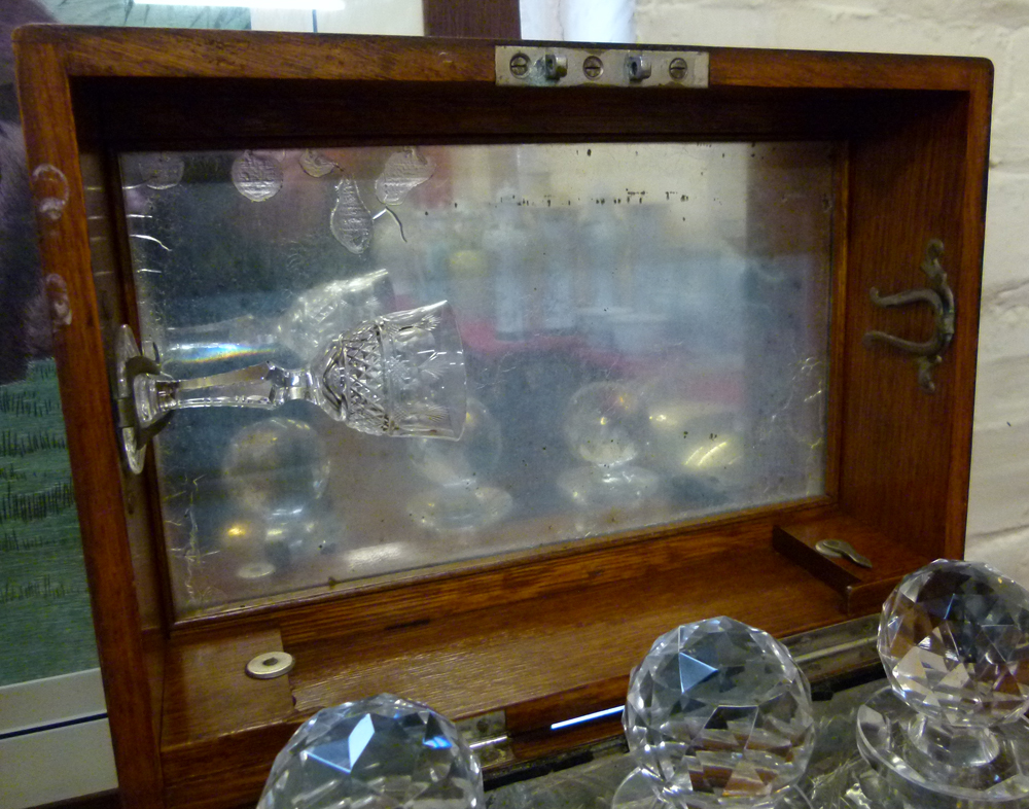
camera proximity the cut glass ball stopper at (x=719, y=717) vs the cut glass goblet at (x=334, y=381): The cut glass ball stopper.
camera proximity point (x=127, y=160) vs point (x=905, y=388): Point (x=127, y=160).
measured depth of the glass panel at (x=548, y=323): 17 inches.
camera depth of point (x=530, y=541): 17 inches.
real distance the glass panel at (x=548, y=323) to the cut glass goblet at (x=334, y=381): 3 inches.
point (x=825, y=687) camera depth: 15 inches.
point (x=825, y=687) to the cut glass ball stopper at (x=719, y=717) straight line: 4 inches.
